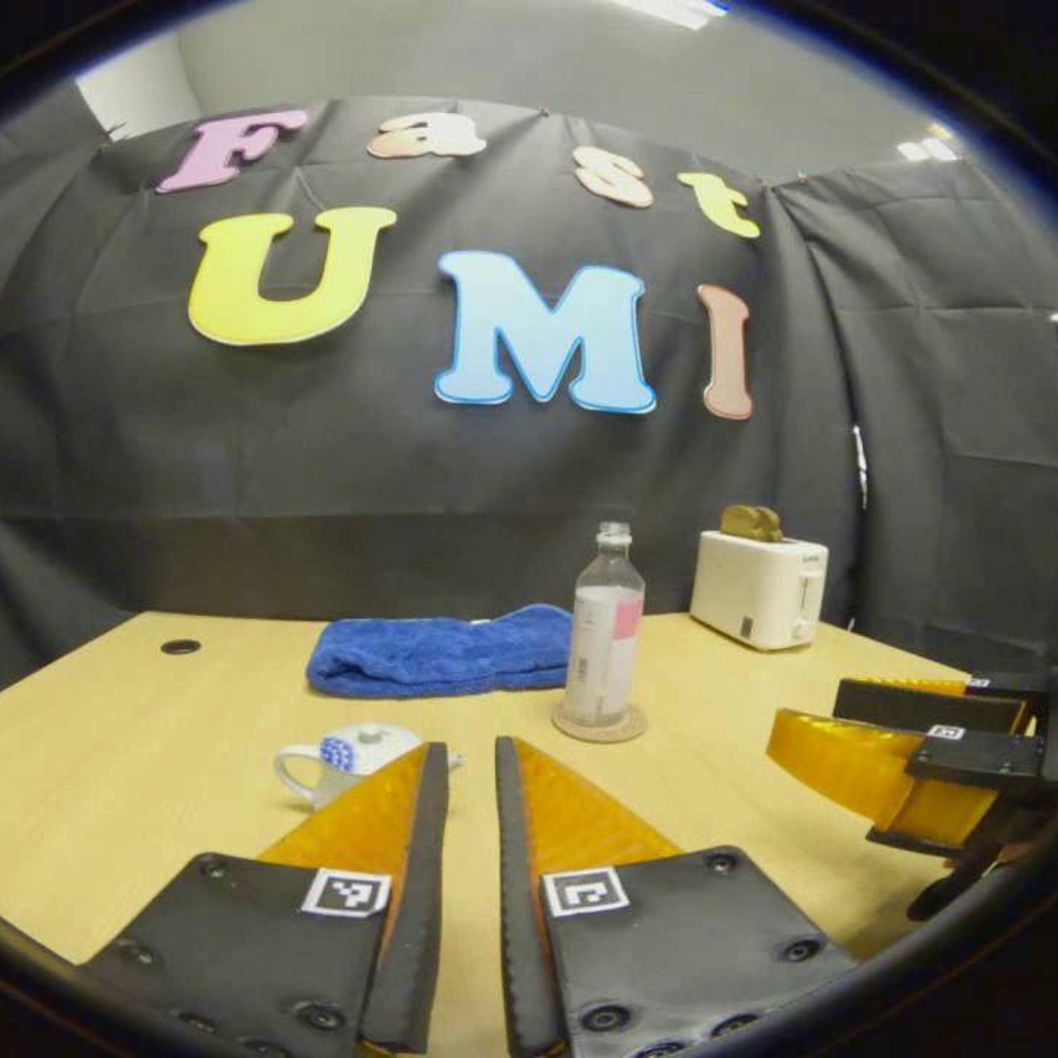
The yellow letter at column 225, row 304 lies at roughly 61.3 centimetres from the camera.
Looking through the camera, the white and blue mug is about 25.1 centimetres away.
